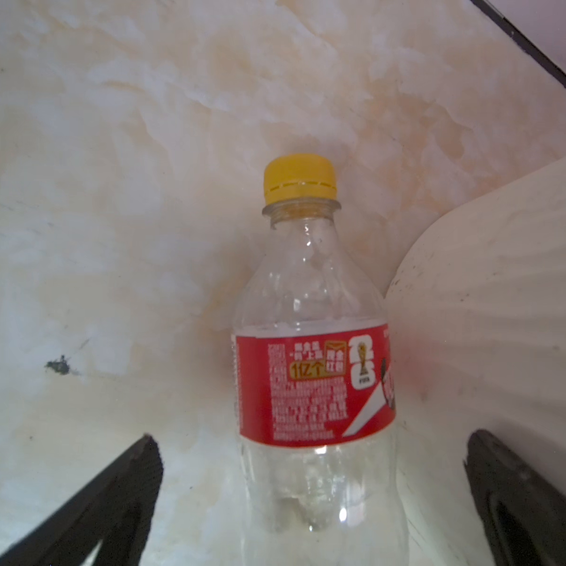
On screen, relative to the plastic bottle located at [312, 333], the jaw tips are lower.
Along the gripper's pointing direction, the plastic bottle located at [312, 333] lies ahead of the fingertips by 19 millimeters.
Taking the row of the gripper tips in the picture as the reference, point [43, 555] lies below it.
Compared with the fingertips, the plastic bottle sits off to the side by 1 millimeter right.
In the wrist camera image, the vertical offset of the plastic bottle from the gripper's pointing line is 26 millimeters up.
